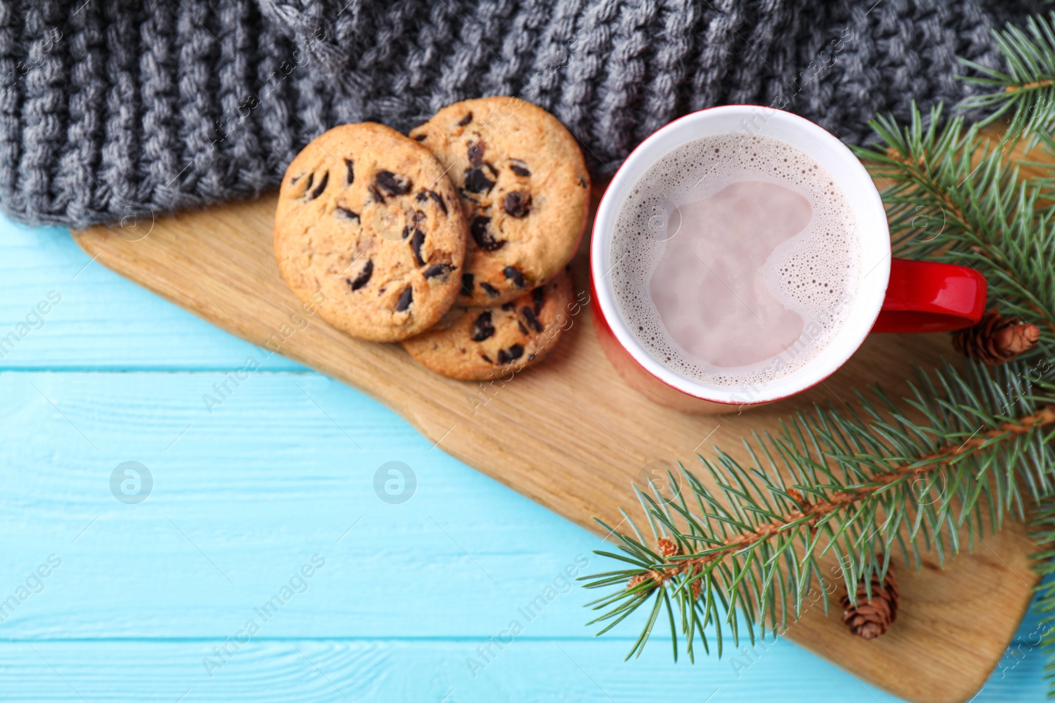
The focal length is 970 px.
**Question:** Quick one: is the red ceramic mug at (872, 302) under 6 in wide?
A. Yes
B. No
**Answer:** A.

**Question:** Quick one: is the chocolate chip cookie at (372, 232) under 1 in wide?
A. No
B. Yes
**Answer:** A.

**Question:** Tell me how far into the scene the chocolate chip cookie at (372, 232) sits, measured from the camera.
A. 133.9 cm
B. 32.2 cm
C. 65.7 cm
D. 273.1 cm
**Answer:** B.

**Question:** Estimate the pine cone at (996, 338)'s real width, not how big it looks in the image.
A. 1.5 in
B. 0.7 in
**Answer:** B.

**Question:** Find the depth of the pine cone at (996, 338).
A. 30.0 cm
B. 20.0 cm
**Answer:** A.

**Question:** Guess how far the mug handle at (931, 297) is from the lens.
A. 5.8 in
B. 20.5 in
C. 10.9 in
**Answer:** C.

